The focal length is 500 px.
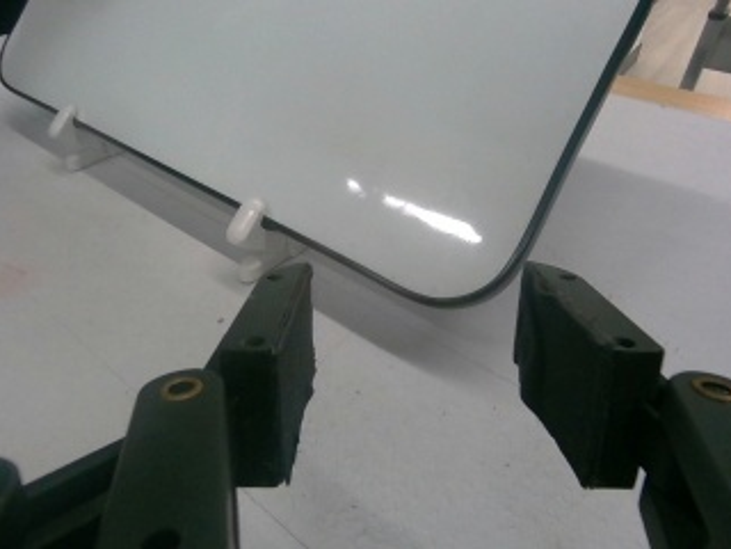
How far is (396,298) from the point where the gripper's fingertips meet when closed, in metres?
0.114

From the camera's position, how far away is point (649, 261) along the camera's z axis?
240mm

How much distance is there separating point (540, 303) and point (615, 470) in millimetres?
30

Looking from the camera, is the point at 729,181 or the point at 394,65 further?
the point at 729,181

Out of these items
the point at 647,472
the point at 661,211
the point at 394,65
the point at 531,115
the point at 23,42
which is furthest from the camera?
the point at 23,42

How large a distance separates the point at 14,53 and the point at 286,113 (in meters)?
0.255

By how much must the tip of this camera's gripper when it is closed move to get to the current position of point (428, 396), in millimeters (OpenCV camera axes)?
(14, 40, 77)

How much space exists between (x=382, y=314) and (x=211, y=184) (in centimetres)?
10.5

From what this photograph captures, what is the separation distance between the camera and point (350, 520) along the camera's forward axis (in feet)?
0.514

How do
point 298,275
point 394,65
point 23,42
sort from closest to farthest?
point 298,275 < point 394,65 < point 23,42

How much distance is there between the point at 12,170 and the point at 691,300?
1.295 feet

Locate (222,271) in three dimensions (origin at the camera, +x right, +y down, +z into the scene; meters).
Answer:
(-0.070, -0.002, 0.245)

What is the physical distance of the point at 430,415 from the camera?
0.601 feet

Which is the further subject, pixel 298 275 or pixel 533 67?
pixel 533 67

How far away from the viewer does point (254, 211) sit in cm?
21.9

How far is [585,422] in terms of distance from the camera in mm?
77

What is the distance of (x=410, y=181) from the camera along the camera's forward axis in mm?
197

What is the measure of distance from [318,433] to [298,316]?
0.348ft

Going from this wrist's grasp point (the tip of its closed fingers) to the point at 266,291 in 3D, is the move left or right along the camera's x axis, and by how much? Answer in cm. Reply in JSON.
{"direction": "left", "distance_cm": 2.8}

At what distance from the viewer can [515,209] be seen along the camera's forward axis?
0.177 m

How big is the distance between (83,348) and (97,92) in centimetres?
16.9

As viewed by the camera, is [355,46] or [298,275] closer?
[298,275]

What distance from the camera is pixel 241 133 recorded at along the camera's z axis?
239mm

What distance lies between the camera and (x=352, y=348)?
0.207m

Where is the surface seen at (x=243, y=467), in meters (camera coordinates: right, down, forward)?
(-0.019, 0.030, 0.076)

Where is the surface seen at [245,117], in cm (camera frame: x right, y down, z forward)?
(-5.8, -7.6, 24.0)

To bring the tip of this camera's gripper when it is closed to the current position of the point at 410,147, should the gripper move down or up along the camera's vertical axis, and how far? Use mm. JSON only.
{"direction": "up", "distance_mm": 57}
